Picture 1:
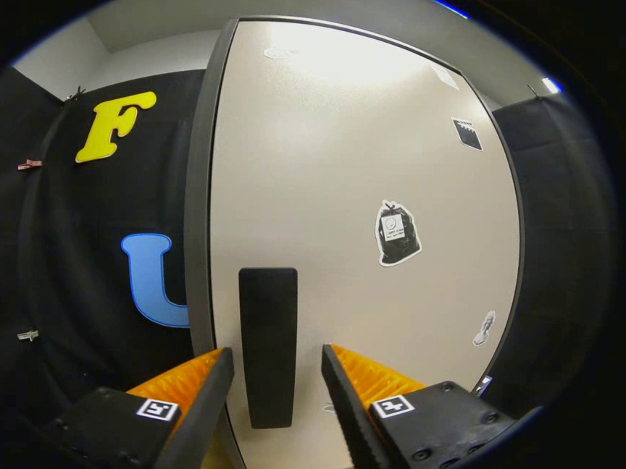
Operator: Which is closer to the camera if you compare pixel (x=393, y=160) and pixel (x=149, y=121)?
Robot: pixel (x=393, y=160)
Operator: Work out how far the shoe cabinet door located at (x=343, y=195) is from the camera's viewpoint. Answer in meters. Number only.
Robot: 0.160
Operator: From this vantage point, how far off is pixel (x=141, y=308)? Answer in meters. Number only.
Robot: 0.495
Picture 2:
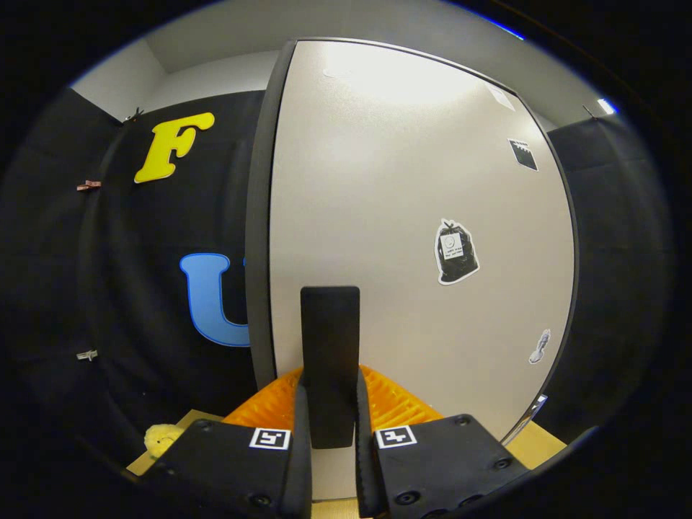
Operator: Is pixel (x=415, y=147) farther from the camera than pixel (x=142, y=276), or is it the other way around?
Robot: pixel (x=142, y=276)
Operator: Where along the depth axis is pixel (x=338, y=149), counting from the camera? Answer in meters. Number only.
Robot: 0.153
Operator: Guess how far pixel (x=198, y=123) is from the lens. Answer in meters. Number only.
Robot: 0.573
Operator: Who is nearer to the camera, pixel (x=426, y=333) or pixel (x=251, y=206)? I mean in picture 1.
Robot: pixel (x=251, y=206)
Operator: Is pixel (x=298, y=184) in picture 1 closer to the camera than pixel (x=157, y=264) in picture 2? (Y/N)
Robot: Y.
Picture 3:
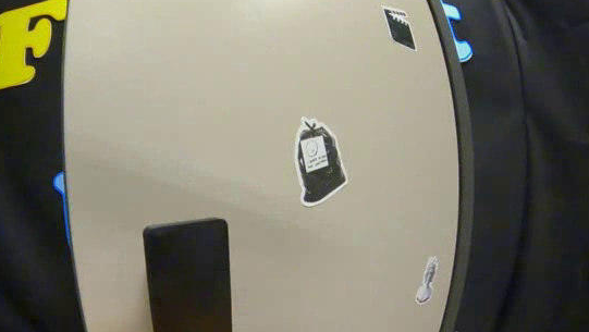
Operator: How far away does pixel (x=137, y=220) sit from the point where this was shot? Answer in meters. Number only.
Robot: 0.136
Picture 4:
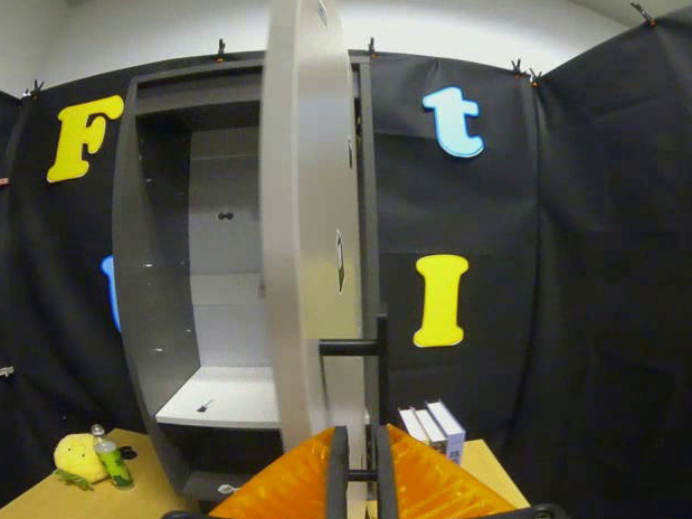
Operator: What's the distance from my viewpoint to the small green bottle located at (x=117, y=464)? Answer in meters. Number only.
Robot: 0.553
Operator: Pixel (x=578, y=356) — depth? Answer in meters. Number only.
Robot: 0.834
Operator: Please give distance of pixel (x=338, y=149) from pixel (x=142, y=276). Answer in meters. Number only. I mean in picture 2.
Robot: 0.700
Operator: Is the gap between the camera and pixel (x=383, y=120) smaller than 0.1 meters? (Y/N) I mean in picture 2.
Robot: N.
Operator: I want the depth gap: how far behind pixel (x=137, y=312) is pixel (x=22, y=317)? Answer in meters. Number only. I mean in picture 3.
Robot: 0.512
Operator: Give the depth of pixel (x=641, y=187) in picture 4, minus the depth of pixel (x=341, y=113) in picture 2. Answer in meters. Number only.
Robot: 0.506
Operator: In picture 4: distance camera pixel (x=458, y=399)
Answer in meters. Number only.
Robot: 0.985
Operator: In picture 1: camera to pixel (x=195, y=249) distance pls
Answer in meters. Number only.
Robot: 0.142
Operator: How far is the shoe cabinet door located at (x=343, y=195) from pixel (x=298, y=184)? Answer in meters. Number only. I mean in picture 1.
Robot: 0.032
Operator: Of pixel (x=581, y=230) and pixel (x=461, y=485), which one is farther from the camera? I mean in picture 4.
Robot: pixel (x=581, y=230)
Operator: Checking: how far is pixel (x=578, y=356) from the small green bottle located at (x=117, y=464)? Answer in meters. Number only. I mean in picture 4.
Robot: 1.196
